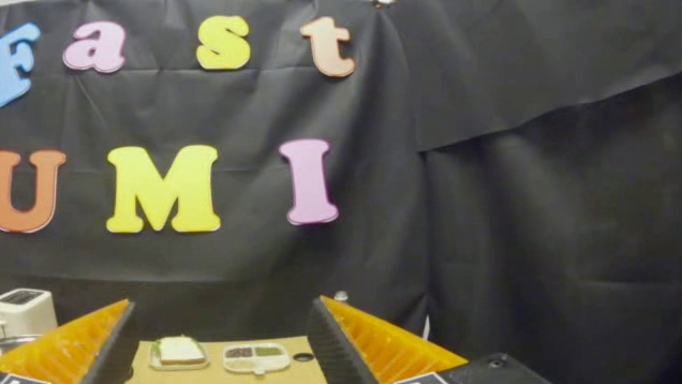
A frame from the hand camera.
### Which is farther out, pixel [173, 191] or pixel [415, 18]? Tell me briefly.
Farther: pixel [415, 18]

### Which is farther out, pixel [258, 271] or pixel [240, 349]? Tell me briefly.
Farther: pixel [258, 271]

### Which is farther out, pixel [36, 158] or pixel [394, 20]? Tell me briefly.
Farther: pixel [394, 20]

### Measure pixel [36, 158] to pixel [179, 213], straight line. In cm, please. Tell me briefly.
It's about 53.5 cm.

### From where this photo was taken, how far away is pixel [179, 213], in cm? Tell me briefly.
I'd estimate 96.0 cm.

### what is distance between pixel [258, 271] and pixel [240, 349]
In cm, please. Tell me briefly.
Roughly 30.3 cm.

